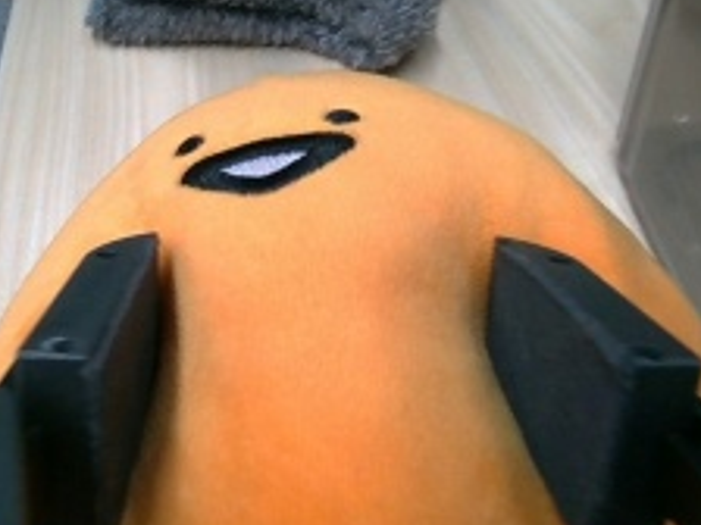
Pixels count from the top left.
Q: How far into the scene is the plush at (x=330, y=332), counting from the camera (m)? No need to be exact. Reply in plain English.
A: Close to 0.09 metres.
Q: Work out how far the spot at pixel (x=305, y=232) is from the camera's viewpoint. I need it in m. No need to be exact. Reply in plain English.
A: It's 0.10 metres away.
Q: The spot at pixel (x=552, y=145) vs the spot at pixel (x=593, y=17): is the first one farther from the camera? Return a boolean.
A: false
Q: For this image, determine the depth of the spot at pixel (x=280, y=476). I need it in m. No need to be exact. Reply in plain English.
A: It's 0.08 metres away.
Q: Range to the spot at pixel (x=395, y=264) (m)? No need to be exact. Reply in plain English.
A: Around 0.10 metres.
